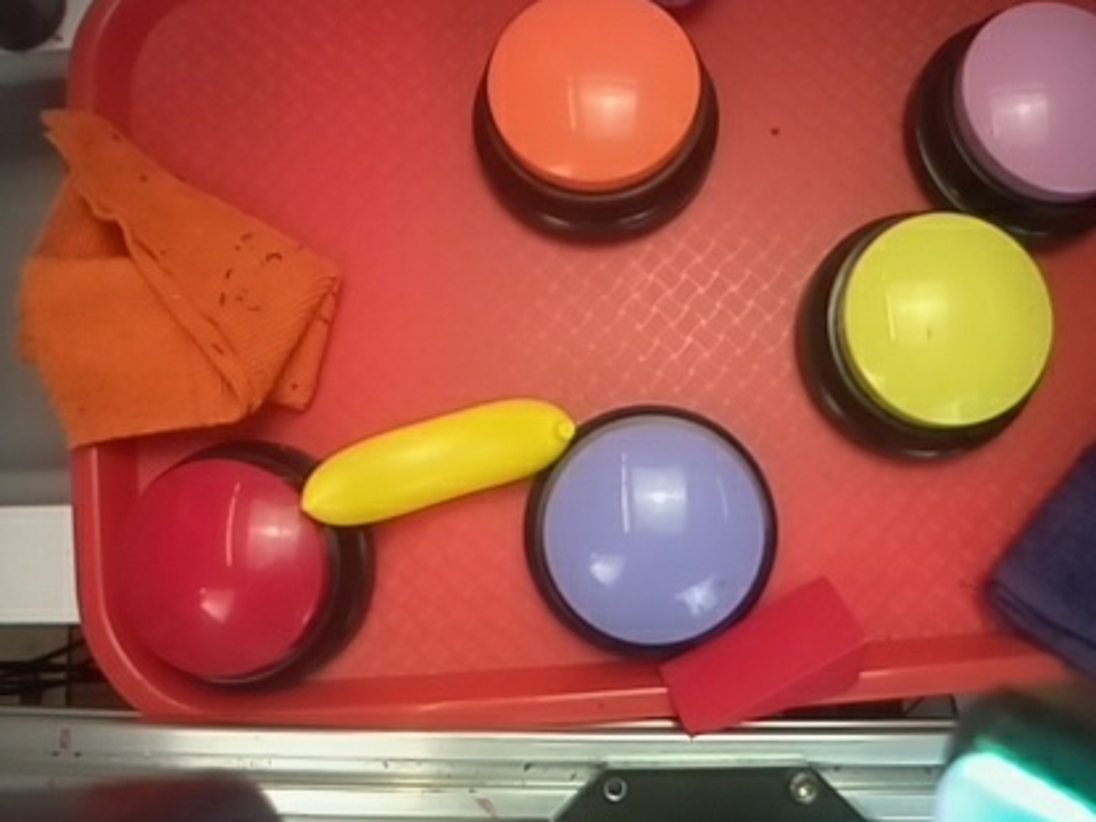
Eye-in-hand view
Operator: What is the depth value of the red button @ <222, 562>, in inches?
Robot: Close to 10.8 inches.
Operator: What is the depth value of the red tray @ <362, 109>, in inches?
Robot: Close to 12.5 inches.
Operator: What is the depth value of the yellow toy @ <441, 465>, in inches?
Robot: Close to 11.2 inches.
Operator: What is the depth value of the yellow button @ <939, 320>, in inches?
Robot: Close to 11.1 inches.
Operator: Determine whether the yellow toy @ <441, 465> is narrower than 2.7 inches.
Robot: yep
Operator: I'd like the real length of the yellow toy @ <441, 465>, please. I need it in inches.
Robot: I'd guess 3.6 inches.
